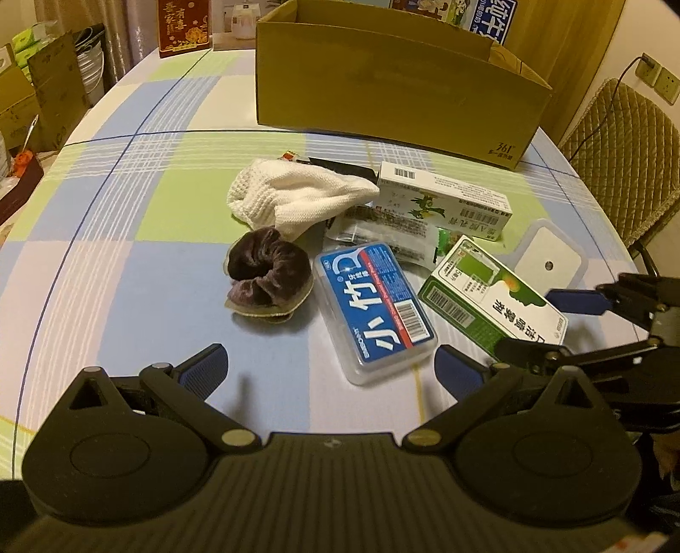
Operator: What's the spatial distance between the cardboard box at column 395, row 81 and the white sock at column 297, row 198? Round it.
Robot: ~19 cm
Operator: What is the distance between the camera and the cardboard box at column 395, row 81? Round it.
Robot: ~28 cm
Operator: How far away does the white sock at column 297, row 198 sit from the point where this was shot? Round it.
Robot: ~21 cm
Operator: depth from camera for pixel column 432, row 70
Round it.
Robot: ~26 cm
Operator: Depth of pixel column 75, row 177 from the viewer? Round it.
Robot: ~26 cm
